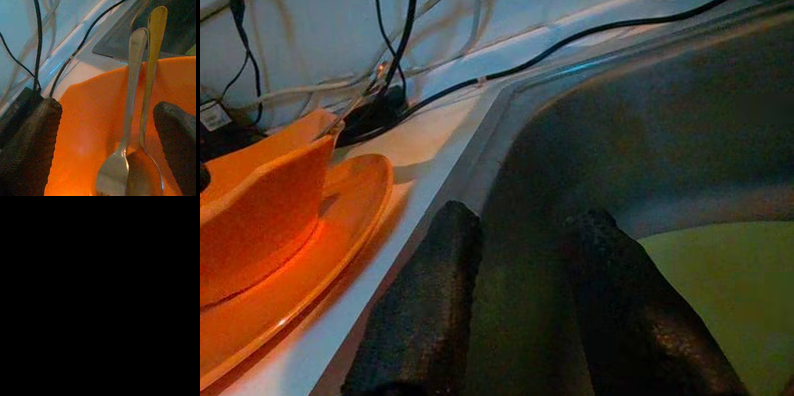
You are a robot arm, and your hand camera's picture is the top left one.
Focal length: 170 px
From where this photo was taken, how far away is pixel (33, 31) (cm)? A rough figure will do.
33 centimetres
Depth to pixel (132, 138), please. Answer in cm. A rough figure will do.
16 centimetres
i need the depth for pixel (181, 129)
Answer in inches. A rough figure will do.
3 inches
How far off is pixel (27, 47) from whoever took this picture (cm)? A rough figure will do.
33 centimetres
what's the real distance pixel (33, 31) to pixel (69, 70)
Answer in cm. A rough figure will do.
10 centimetres
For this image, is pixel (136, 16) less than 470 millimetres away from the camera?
yep
